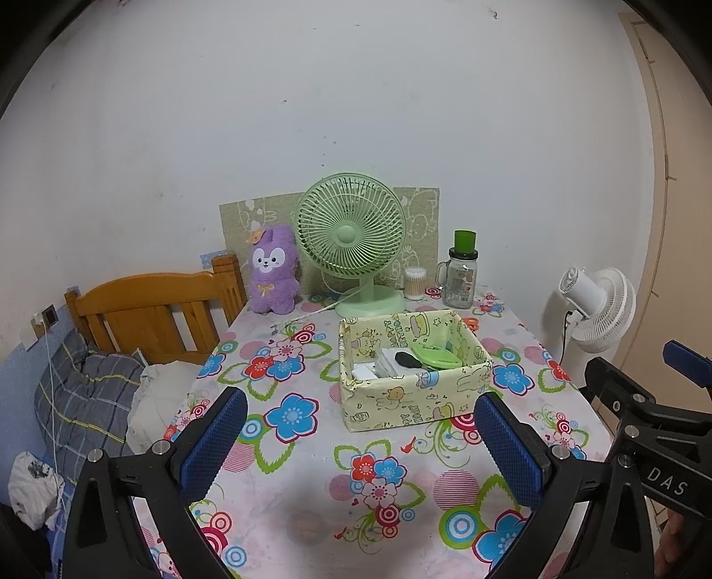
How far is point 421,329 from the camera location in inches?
17.90

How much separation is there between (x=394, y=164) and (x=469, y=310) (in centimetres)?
41.4

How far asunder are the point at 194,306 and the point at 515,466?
0.888m

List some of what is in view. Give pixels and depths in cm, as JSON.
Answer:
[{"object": "green desk fan", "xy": [351, 240], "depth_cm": 49.3}, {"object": "pale yellow cartoon-print box", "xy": [413, 400], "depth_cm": 32.7}, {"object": "wooden bed headboard", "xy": [150, 312], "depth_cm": 74.9}, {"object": "green flat case", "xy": [439, 355], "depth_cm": 40.1}, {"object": "purple plush", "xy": [272, 270], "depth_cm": 64.2}, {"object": "cotton swab tub", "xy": [415, 283], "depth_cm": 68.9}]

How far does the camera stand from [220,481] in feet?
0.904

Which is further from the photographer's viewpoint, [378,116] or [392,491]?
[378,116]

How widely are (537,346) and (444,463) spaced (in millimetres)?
354

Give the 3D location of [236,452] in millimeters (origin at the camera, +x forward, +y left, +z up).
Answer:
(321, 172, -199)

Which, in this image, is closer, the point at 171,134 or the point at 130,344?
the point at 171,134

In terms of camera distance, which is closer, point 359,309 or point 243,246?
point 359,309

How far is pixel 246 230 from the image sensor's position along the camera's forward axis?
27.11 inches

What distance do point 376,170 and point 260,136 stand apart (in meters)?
0.318

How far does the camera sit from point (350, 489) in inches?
10.90

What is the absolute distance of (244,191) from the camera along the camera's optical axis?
0.637 meters

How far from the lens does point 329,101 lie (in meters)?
0.533

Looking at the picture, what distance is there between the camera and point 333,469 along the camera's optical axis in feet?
0.996

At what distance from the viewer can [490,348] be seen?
0.497 meters

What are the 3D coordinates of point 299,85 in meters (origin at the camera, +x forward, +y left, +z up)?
(0.505, 0.149, 0.572)
